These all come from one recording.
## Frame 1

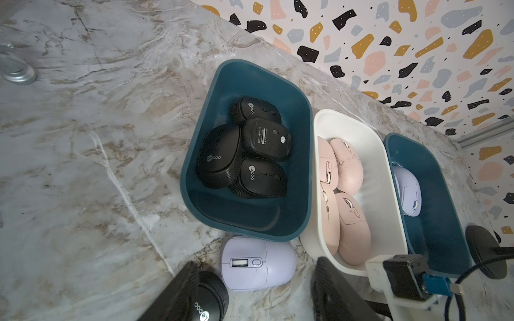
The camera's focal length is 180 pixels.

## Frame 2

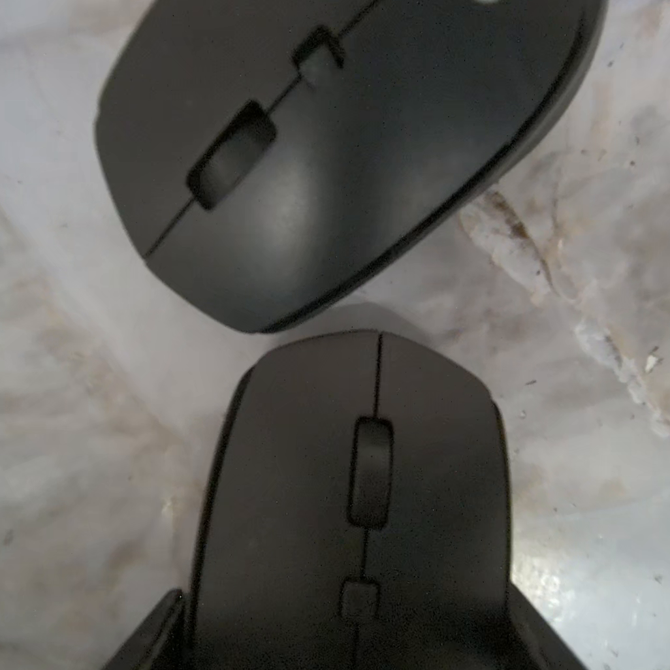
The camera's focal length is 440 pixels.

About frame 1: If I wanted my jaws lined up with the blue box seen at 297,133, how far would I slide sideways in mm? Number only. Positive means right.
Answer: +77
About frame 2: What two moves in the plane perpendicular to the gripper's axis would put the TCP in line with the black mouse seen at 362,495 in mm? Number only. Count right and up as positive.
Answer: [+5, +36]
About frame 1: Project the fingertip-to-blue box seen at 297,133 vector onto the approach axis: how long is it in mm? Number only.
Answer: 243
